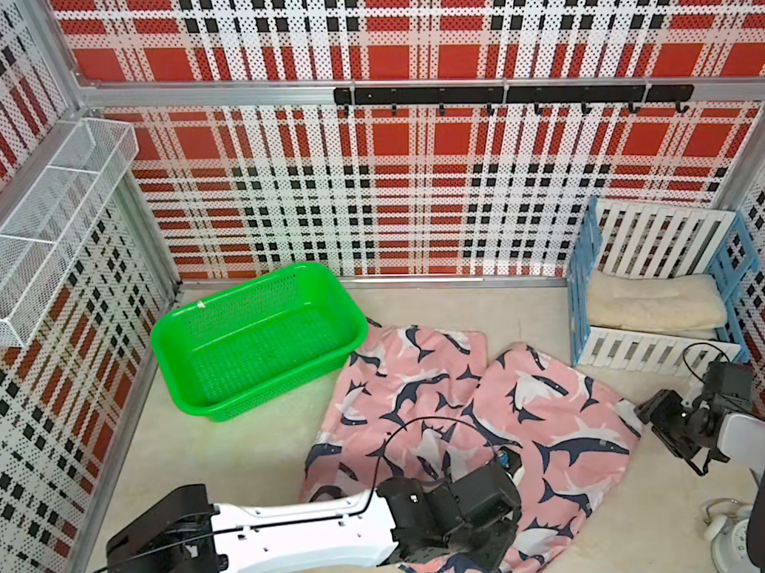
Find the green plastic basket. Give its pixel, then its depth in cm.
(236, 352), 111.0 cm
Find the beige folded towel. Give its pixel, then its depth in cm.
(632, 305), 110.0 cm
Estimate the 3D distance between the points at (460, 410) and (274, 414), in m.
0.351
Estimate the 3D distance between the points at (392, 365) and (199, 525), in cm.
64.4
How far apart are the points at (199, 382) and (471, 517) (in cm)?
68.6
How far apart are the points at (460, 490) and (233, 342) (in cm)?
69.6
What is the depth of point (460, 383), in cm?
106.4
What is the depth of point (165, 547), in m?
0.426
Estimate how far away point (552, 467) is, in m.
0.944
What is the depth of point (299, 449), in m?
0.979
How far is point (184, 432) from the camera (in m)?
0.997
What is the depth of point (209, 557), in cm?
45.2
